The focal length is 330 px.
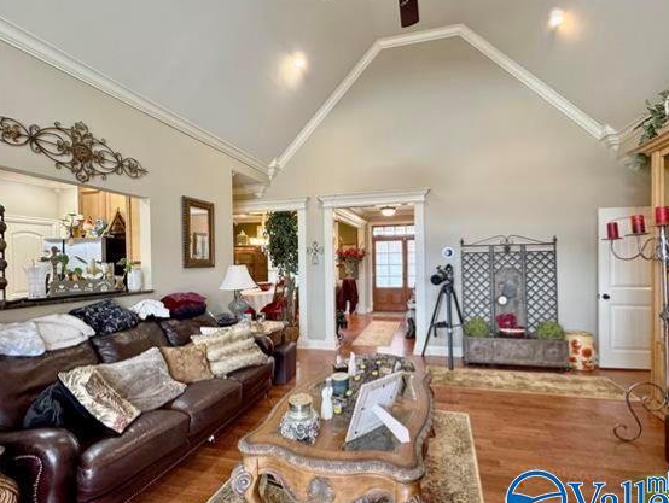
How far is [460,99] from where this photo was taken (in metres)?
4.58

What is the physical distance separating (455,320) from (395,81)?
3.56 meters

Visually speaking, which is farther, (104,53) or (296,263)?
(296,263)

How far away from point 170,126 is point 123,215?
3.79ft

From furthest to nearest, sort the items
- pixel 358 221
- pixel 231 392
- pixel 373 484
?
pixel 358 221
pixel 231 392
pixel 373 484

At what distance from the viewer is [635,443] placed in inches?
87.6

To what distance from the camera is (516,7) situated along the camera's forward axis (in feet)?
11.1

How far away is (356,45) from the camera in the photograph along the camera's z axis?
14.2 ft

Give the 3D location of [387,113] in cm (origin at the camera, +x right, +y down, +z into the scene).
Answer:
(81, -205, 492)

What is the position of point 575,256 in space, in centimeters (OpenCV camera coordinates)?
(320, 7, 412)

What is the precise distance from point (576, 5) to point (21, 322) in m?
5.04

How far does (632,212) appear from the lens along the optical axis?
3.75 meters

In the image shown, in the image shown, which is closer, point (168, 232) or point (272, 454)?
point (272, 454)

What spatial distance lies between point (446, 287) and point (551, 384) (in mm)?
1607

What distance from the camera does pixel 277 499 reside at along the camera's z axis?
73.1 inches

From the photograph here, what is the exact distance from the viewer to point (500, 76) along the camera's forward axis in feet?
14.3

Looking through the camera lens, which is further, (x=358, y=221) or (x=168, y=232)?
(x=358, y=221)

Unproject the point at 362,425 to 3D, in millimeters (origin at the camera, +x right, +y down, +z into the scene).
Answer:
(145, 864, 1574)

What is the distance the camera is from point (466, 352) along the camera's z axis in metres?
4.11

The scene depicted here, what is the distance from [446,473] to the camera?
78.4 inches

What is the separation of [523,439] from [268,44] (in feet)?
14.4

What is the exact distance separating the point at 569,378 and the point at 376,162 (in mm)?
3793

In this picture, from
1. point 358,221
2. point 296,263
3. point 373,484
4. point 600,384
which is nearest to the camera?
point 373,484
